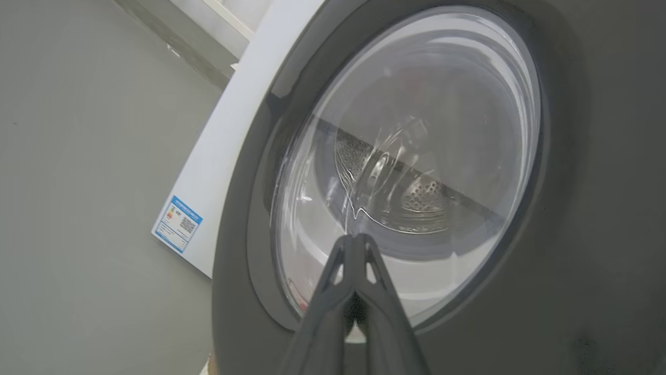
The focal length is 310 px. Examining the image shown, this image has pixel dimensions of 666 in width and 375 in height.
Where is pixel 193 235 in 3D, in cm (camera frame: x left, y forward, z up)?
(26.6, 60.0, -9.3)

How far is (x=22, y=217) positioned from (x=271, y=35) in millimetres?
482

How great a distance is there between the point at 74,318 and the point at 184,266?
0.20m

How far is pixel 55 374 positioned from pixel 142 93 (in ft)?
2.36

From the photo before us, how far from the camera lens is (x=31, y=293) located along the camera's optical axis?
432mm

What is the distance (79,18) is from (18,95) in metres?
0.41

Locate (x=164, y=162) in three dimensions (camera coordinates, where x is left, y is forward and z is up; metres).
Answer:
(0.406, 0.773, 0.058)

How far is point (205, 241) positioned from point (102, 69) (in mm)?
583

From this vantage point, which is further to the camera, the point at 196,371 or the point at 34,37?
the point at 34,37

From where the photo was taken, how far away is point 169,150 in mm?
809

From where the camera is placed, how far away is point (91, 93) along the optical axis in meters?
0.76

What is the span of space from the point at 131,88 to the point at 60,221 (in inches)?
18.35

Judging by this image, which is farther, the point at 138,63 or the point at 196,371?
the point at 138,63

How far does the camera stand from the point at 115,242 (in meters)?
0.56

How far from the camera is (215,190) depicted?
554mm

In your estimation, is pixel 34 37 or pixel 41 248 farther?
pixel 34 37

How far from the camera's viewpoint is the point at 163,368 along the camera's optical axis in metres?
0.47

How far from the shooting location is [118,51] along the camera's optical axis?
92.9 cm

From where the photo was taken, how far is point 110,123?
73.9 centimetres

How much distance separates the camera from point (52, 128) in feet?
2.07

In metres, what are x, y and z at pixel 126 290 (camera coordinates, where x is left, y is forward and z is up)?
(0.349, 0.519, -0.174)
